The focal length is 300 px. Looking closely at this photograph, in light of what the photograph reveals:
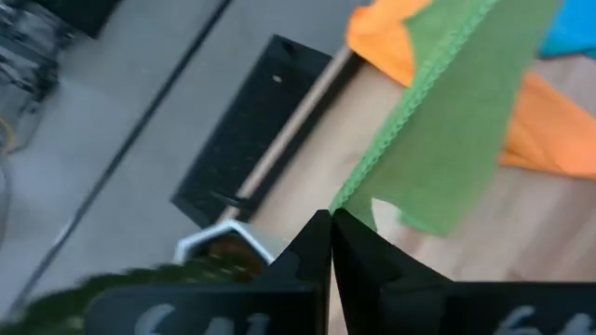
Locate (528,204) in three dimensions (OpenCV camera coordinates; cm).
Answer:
(27.6, 4.1, 36.1)

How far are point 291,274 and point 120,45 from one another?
2488 millimetres

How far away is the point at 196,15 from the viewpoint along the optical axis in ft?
6.000

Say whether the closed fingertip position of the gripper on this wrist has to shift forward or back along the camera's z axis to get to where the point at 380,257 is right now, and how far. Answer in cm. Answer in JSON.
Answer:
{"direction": "back", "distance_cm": 4.1}

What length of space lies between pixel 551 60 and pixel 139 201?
6.009 ft

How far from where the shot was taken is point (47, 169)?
2.035 metres

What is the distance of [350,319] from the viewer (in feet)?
0.262

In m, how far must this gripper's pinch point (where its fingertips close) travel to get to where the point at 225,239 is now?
0.266

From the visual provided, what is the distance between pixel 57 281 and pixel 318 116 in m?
2.133

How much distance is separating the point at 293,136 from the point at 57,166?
2240mm

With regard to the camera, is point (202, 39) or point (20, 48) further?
point (20, 48)

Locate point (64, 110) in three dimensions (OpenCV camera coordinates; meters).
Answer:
(-1.666, -0.427, 2.106)

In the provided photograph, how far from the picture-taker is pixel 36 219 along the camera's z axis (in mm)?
1971

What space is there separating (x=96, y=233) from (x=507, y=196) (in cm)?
204.9

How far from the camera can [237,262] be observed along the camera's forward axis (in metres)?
0.325

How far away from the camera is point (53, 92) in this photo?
219.9cm

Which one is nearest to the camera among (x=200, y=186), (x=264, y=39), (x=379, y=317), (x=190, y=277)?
(x=379, y=317)

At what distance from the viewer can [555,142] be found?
34.7 cm

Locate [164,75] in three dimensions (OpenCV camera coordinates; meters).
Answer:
(-0.830, -0.578, 1.825)

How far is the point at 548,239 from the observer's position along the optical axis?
34.7 centimetres

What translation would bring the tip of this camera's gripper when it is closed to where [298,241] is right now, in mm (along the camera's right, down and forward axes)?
(-11, -1, -32)

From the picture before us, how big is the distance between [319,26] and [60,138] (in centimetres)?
189.9

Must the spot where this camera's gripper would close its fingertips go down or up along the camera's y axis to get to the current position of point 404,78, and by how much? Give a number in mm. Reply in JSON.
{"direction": "up", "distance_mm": 155}

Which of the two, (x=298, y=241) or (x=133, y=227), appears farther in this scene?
(x=133, y=227)

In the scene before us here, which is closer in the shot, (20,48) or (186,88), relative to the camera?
(186,88)

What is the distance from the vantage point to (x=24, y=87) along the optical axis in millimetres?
2238

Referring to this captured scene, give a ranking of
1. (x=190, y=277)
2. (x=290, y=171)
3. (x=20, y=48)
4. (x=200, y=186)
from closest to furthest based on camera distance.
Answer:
(x=190, y=277) < (x=290, y=171) < (x=200, y=186) < (x=20, y=48)
